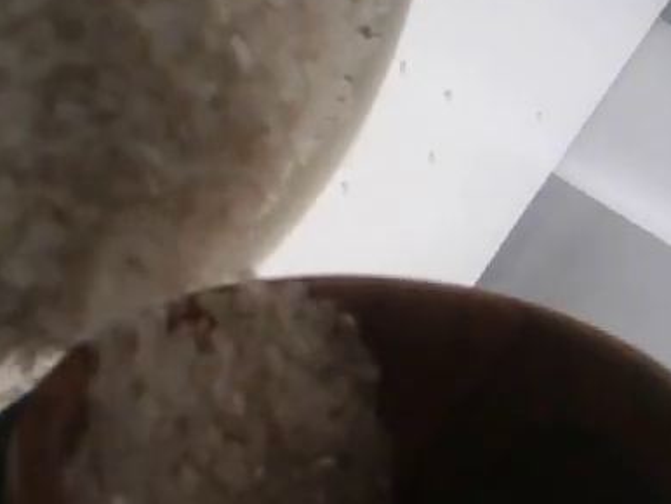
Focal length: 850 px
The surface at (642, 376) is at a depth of 10.5 centimeters.
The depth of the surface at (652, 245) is 42.5 centimeters.
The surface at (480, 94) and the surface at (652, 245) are 17.2 centimeters apart.
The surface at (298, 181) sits 15.9 centimeters from the camera.
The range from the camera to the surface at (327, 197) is 26.5 centimeters.
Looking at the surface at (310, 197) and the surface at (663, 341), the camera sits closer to the surface at (310, 197).
